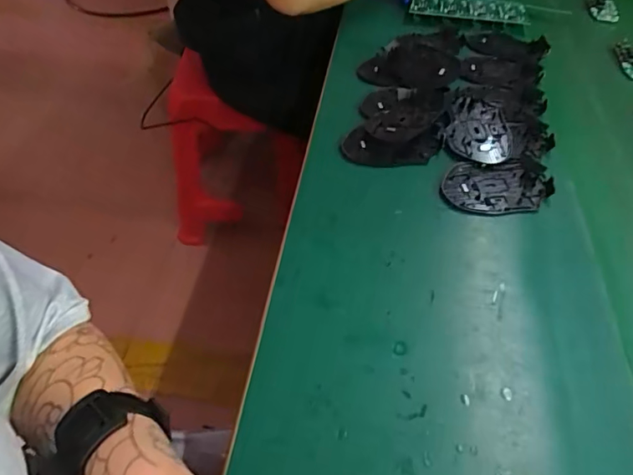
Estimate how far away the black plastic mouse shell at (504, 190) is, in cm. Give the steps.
Endpoints: (439, 192), (554, 184)
Real size ~ 12.5 cm
Size in the image = sqrt((554 - 439)**2 + (192 - 184)**2) = 115 px
Focal length ~ 470 px
Depth = focal length * real size / size in the image = 470 * 12.5 / 115 = 51.1 cm
